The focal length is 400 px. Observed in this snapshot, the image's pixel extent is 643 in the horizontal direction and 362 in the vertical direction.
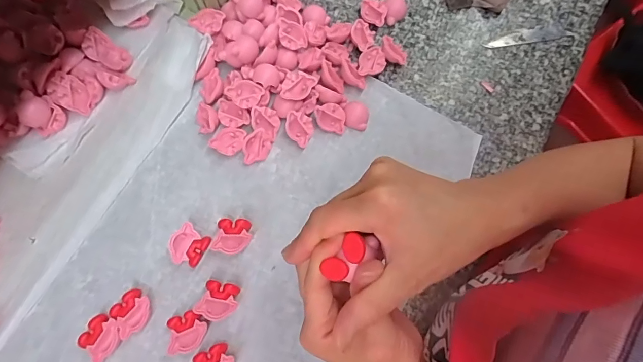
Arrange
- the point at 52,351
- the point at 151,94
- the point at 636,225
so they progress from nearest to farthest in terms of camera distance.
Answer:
the point at 636,225 → the point at 52,351 → the point at 151,94

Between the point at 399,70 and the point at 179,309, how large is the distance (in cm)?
33.6

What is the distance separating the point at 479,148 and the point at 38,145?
0.447 m

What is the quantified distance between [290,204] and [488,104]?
24.1 cm

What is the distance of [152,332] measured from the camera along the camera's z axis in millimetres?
368

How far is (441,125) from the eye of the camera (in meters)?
0.428

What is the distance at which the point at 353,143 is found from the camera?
42.1 cm

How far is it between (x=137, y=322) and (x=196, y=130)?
194 millimetres

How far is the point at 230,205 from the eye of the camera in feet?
1.315

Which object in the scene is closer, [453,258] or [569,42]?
[453,258]

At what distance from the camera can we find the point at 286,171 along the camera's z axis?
411 millimetres

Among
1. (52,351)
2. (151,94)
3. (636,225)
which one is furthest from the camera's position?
(151,94)

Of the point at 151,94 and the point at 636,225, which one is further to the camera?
the point at 151,94

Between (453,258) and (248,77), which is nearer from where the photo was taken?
(453,258)

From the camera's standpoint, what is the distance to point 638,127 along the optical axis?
0.684 metres

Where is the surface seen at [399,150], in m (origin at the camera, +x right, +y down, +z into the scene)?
(0.083, -0.032, 0.420)

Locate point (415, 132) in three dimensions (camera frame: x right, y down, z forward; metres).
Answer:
(0.100, -0.052, 0.425)

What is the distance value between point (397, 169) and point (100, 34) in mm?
353

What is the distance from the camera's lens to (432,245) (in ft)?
0.718

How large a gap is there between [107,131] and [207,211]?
0.431ft

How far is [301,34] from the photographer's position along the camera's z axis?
429 millimetres

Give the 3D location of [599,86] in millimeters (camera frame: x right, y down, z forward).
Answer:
(491, -167, 703)

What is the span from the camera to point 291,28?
16.73 inches
